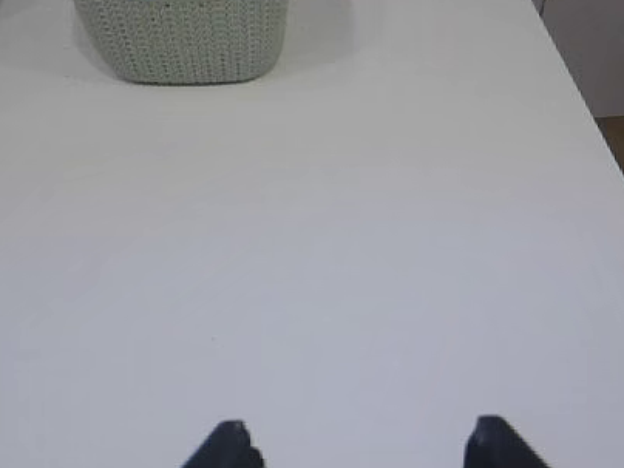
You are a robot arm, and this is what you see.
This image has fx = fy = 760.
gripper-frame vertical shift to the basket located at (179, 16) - up 1.0 inches
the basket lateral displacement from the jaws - left 4.2 inches
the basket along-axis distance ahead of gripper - 16.9 inches
